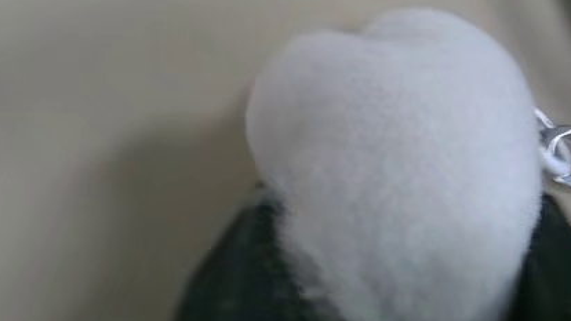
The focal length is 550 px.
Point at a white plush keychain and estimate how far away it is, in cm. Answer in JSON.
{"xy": [393, 131], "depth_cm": 7.0}
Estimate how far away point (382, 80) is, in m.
0.075
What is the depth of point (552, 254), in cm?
6.8
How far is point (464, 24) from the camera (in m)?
0.091
